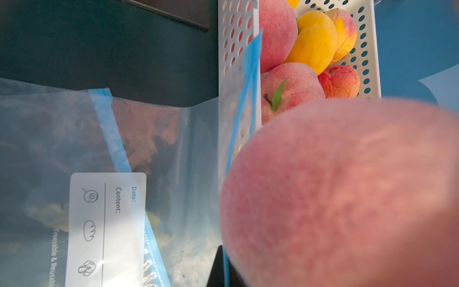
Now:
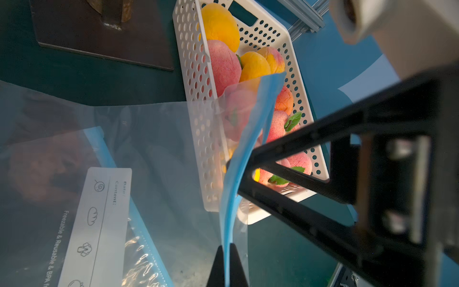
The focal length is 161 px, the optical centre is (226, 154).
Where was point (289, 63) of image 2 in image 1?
[363, 35]
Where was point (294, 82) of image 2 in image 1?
[365, 62]
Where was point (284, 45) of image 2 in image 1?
[361, 9]
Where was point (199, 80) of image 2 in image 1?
[239, 39]
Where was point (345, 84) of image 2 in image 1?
[436, 75]
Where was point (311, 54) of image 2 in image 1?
[391, 30]
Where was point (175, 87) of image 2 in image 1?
[207, 51]
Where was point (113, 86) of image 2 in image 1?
[132, 39]
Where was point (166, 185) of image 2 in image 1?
[180, 171]
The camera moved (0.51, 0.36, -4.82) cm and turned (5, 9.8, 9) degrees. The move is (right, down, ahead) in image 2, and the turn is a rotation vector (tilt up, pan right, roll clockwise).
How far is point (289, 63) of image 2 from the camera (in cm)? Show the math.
Same point in image 1: (363, 35)
Lens distortion: small, but non-square pixels can throw off triangulation
Depth ~ 36.0 cm
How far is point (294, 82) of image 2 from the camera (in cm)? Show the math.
Same point in image 1: (365, 62)
Lens distortion: small, but non-square pixels can throw off triangulation
Depth ~ 36.2 cm
